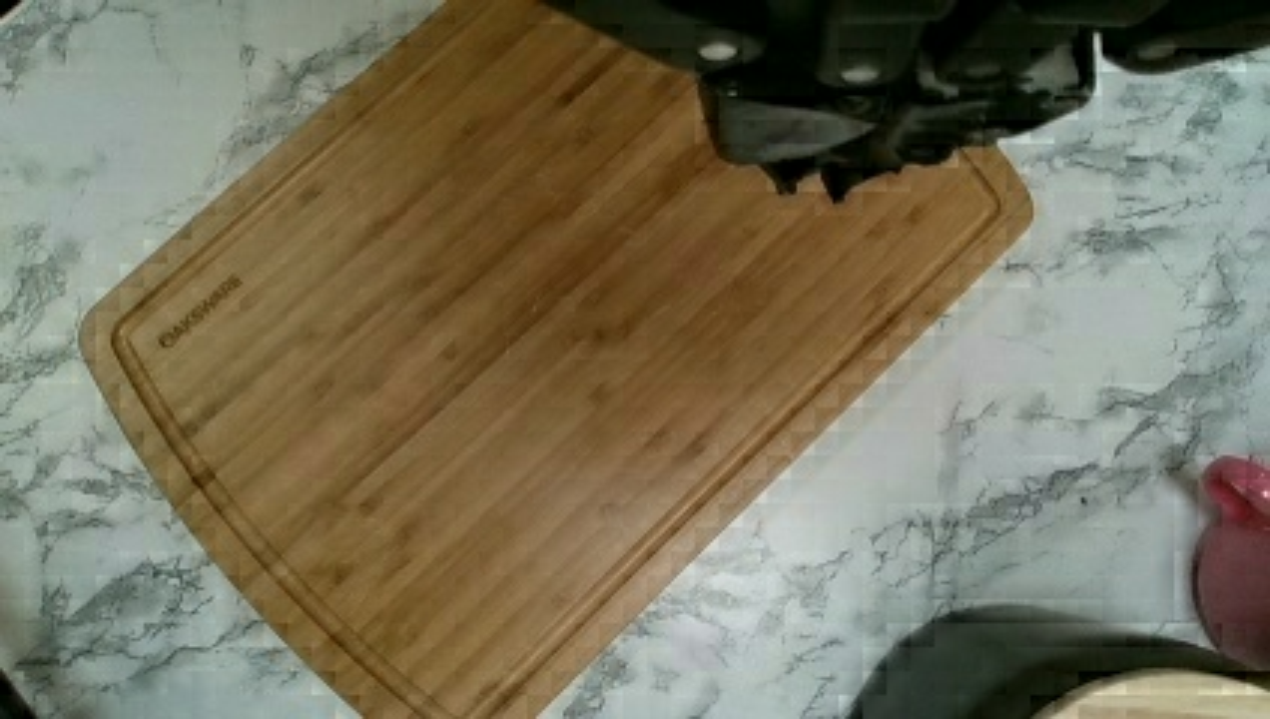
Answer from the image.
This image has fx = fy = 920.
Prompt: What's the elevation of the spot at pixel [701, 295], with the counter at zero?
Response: Its height is 1.5 cm.

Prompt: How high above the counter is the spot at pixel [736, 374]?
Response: It's 1.5 cm up.

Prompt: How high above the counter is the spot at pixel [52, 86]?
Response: It's 0.0 cm up.

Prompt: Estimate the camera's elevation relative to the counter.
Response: The camera is at 46.1 cm.

